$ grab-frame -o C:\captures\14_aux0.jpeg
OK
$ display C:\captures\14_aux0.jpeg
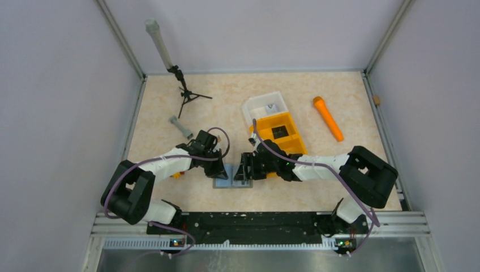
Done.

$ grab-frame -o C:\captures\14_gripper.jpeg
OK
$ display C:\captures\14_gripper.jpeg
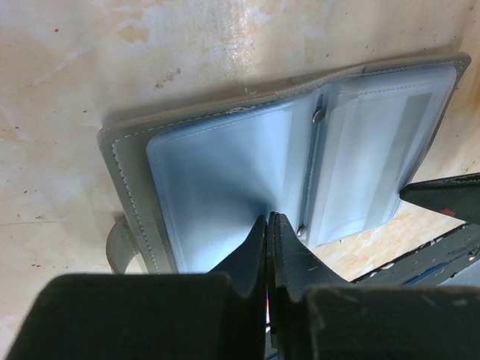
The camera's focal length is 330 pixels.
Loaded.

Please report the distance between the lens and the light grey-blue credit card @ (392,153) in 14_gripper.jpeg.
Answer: I'd say 0.147 m.
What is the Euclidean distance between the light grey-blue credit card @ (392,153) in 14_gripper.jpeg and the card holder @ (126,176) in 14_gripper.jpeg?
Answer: Around 0.116 m.
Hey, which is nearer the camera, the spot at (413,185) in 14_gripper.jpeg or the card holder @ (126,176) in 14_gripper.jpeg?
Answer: The card holder @ (126,176) in 14_gripper.jpeg is nearer the lens.
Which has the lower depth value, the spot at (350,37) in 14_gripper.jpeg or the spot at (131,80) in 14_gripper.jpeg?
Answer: The spot at (131,80) in 14_gripper.jpeg is nearer.
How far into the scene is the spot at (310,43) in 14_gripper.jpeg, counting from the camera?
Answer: 0.112 m, roughly.
